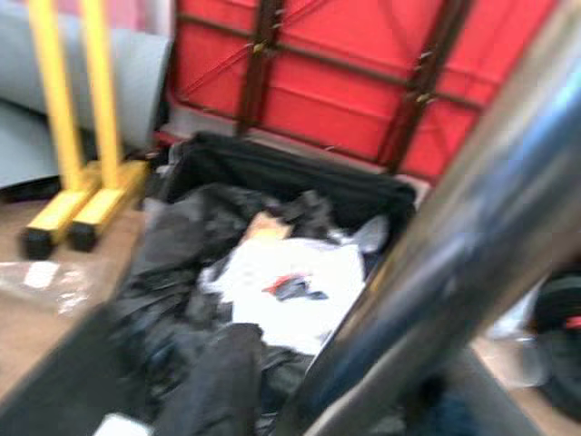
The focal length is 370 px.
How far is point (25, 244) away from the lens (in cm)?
75.7

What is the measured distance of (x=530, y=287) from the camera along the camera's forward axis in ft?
0.18

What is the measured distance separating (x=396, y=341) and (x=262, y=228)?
0.64 metres

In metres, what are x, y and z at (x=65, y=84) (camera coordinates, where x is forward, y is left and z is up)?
(0.737, 0.455, 0.259)

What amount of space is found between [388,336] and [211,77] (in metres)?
0.98

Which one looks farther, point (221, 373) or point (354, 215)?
point (354, 215)

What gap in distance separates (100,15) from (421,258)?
0.83m

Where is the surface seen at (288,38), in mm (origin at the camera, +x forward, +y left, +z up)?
(858, 9, 408)

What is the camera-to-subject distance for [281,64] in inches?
35.11

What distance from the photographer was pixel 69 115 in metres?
0.77

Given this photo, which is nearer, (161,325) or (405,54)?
(161,325)

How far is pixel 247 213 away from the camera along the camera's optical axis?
2.334 feet

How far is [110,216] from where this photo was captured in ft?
2.88

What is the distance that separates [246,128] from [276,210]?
0.32 m

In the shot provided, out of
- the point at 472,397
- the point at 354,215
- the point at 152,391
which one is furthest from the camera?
the point at 354,215

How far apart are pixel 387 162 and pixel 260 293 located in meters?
0.51

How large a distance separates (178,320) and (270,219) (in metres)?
0.27

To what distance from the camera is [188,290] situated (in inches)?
21.98

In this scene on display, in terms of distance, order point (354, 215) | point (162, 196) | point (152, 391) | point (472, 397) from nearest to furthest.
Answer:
point (472, 397) → point (152, 391) → point (162, 196) → point (354, 215)

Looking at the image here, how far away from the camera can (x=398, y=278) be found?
6.2 cm

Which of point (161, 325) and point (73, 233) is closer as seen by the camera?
point (161, 325)

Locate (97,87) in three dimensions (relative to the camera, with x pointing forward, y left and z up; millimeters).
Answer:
(751, 398, 258)

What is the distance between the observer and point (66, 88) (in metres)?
0.74
